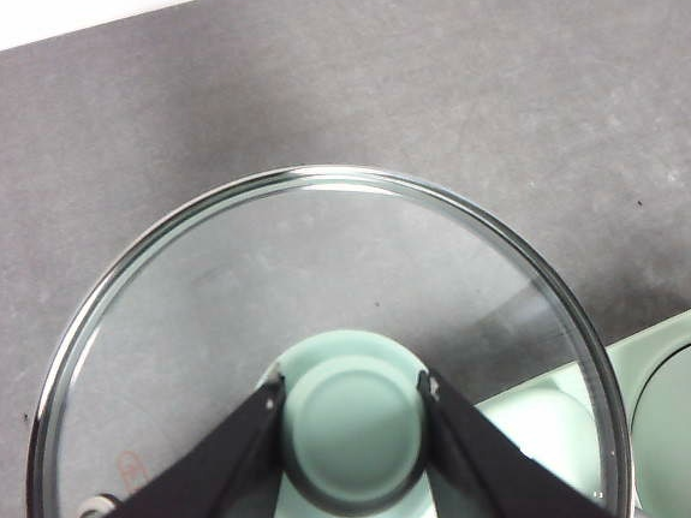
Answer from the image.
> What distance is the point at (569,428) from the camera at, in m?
about 0.28 m
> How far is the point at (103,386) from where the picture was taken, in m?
about 0.35 m
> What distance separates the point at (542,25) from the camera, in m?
about 0.47 m
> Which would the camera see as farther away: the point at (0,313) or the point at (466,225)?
the point at (0,313)
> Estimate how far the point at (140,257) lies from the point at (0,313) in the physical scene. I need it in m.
about 0.27 m
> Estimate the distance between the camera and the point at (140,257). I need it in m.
about 0.15 m
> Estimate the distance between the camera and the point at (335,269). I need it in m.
about 0.38 m
